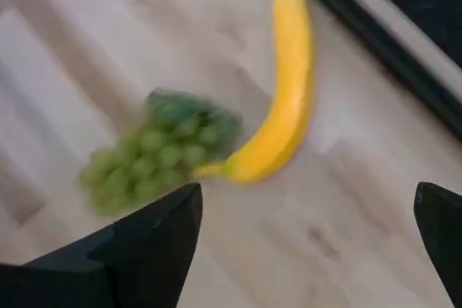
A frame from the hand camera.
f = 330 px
### How far are you from the banana @ (x=275, y=108)? Measure from the fingertips. Answer in centimetres.
Close to 17.0 centimetres.

